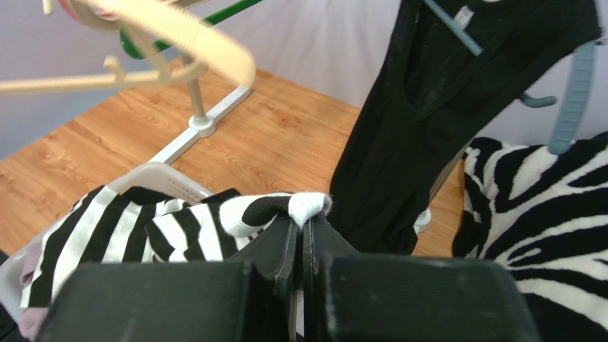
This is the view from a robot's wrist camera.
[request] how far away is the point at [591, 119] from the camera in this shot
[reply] Close to 22.3 in.
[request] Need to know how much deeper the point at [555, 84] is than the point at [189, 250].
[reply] 9.8 in more distance.
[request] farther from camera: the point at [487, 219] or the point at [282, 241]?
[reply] The farther one is the point at [487, 219].
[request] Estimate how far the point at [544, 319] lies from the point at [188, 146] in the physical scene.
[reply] ~26.5 in
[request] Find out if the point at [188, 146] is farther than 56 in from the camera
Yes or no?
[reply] No
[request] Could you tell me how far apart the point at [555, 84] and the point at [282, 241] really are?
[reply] Roughly 27.1 in in a straight line.
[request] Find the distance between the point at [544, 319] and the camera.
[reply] Depth: 13.9 in.
